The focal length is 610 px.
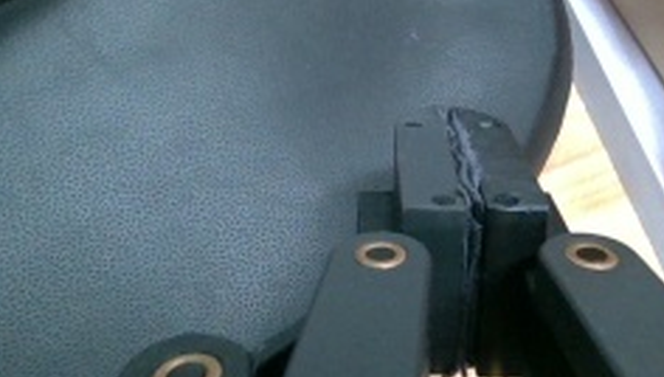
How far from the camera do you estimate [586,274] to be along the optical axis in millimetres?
68

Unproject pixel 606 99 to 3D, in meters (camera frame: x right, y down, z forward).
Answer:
(0.070, -0.022, 0.148)

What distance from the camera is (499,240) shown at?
0.08m

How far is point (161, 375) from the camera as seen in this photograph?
2.45 inches

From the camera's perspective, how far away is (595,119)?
6.05 inches

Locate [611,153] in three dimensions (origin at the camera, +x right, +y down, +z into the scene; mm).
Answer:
(73, -9, 152)

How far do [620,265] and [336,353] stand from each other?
35 millimetres

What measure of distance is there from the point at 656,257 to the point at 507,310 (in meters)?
0.09

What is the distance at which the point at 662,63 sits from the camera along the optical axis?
14.6cm

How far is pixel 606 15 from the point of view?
15.2 centimetres

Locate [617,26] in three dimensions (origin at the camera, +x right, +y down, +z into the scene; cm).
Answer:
(7.5, -4.3, 15.2)

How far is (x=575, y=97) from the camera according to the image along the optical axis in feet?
0.51

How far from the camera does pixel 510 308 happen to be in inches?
3.26

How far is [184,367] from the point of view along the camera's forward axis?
6.4 centimetres
